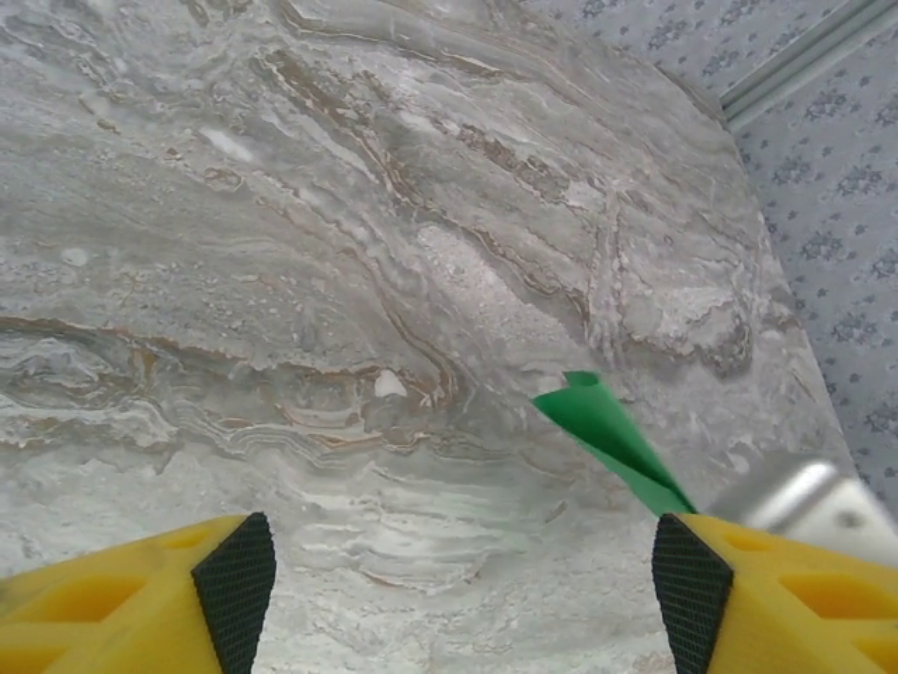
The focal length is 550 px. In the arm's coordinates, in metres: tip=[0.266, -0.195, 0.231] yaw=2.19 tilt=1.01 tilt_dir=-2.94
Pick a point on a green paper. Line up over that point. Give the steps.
Green paper: pixel (584, 407)
Where the gripper would land: (218, 577)
Gap right in the image ≈ 0.160 m
Gap up in the image ≈ 0.087 m
Image right, in the arm's axes = (cos(yaw), sin(yaw)) = (cos(2.19), sin(2.19)) = (-0.580, 0.814)
Image up, in the arm's axes = (-sin(yaw), cos(yaw)) = (-0.814, -0.580)
Move = gap right · image right + gap up · image up = 0.160 · (-0.580, 0.814) + 0.087 · (-0.814, -0.580) = (-0.164, 0.080) m
Goal = tip + move = (0.266, -0.195) + (-0.164, 0.080) = (0.102, -0.115) m
Length of the move = √((-0.164)² + 0.080²) = 0.182 m
Lined up to begin with (within 0.02 m)? 0.182 ≥ 0.02, so no
